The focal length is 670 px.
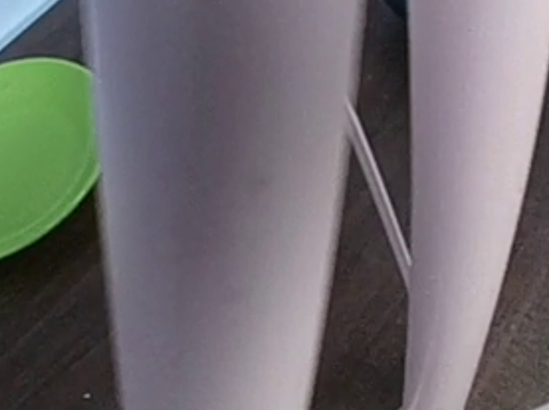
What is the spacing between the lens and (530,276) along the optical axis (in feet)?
0.898

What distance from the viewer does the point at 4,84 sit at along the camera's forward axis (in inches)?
15.23

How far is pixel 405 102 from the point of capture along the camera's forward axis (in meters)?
0.345

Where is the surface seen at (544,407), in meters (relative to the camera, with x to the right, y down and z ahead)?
(0.106, 0.080, 0.241)

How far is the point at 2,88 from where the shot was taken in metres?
0.387

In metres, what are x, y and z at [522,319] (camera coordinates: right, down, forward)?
(0.103, 0.049, 0.264)

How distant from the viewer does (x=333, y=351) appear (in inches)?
10.64

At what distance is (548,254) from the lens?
279 mm

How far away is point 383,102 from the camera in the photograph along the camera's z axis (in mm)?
347

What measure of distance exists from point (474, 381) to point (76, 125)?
0.248 metres

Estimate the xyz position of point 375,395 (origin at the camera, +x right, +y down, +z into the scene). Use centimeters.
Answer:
(4.1, 7.5, 25.6)

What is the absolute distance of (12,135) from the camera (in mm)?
370

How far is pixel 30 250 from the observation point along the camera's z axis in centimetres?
32.5
